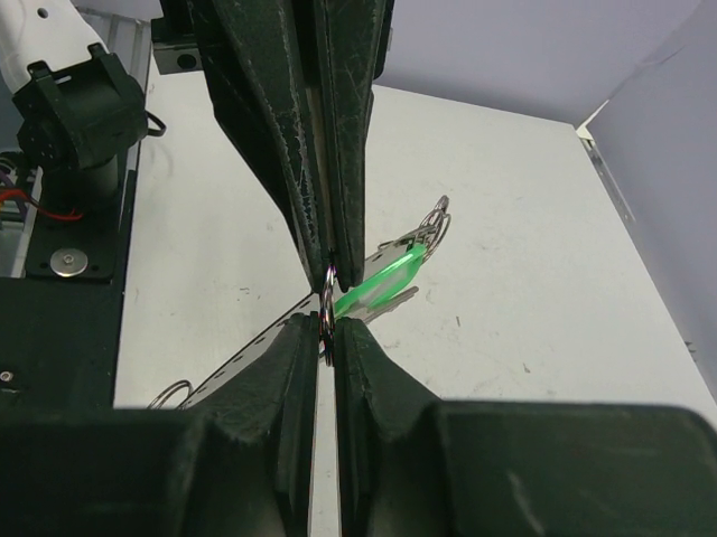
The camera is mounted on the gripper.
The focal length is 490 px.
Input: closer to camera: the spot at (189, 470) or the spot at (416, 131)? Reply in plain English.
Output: The spot at (189, 470) is closer.
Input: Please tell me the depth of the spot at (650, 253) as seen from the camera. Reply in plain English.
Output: The spot at (650, 253) sits about 774 millimeters away.
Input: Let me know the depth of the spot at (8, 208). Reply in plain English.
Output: The depth is 417 millimeters.
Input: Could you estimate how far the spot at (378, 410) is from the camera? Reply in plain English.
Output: 78 millimeters, roughly.
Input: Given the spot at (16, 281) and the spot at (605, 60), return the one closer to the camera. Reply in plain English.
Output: Looks like the spot at (16, 281).
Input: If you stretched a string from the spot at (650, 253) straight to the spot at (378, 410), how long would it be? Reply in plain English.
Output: It comes to 830 millimeters.
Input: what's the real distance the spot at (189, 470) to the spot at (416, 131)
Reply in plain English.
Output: Looks like 715 millimeters.
